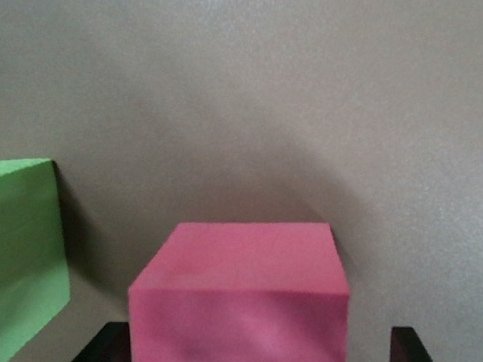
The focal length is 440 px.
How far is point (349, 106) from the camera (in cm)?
16.7
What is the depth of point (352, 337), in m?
0.19
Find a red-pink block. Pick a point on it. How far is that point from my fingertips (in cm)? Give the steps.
Where the fingertips would meet: pixel (261, 349), depth ≈ 16.4 cm
Red-pink block: pixel (241, 305), depth ≈ 11.8 cm
Ahead = object depth − fingertip depth = 11.8 − 16.4 = -4.6 cm
Right of the fingertips ≈ -0.2 cm
Down from the fingertips ≈ -2.9 cm
Total distance = √(ahead² + right² + down²) = √((-4.6)² + (-0.2)² + (-2.9)²) = 5.4 cm
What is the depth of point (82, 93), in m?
0.17
